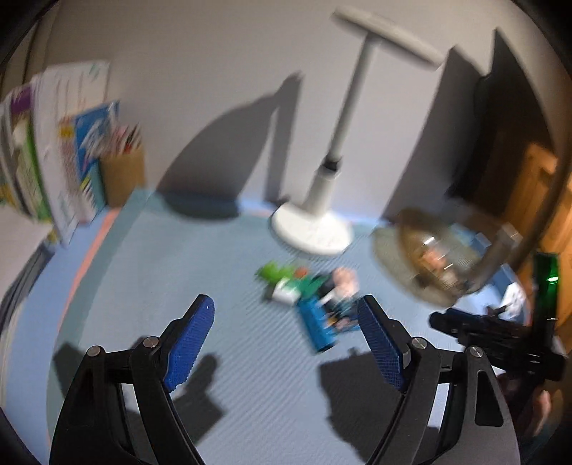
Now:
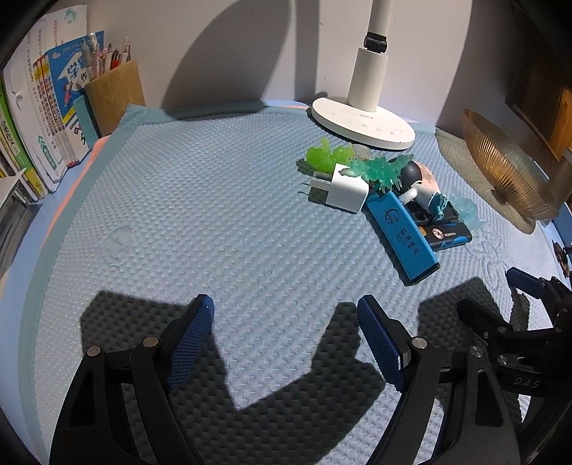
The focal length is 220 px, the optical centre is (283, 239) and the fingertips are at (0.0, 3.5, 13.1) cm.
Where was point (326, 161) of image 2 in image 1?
[274, 276]
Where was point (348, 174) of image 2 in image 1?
[285, 288]
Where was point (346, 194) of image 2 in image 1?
[284, 299]
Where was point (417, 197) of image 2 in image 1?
[333, 298]
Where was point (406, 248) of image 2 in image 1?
[316, 332]
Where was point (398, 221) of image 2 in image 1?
[313, 316]
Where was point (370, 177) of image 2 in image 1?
[300, 289]
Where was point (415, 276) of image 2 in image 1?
[318, 348]
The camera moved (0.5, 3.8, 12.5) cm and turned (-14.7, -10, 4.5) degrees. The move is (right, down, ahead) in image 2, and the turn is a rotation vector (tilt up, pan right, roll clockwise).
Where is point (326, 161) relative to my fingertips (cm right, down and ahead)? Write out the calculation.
In image 1: (274, 276)
Lens distortion: too large to triangulate
Depth by eye ~ 17.7 cm
Right of the camera ~ 3.7 cm
Down from the camera ~ -6.6 cm
From the fingertips = (right, down, depth) - fingertips = (3.7, -6.6, 17.7) - (0.0, 3.5, 13.1) = (3.7, -10.1, 4.6) cm
Between the fingers? no
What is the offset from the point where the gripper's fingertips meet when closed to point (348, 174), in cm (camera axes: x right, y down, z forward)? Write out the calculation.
In image 1: (285, 288)
Lens distortion: too large to triangulate
Depth by eye ~ 15.4 cm
Right of the camera ~ 4.8 cm
Down from the camera ~ -4.8 cm
From the fingertips = (right, down, depth) - fingertips = (4.8, -4.8, 15.4) - (0.0, 3.5, 13.1) = (4.8, -8.3, 2.3) cm
Between the fingers? no
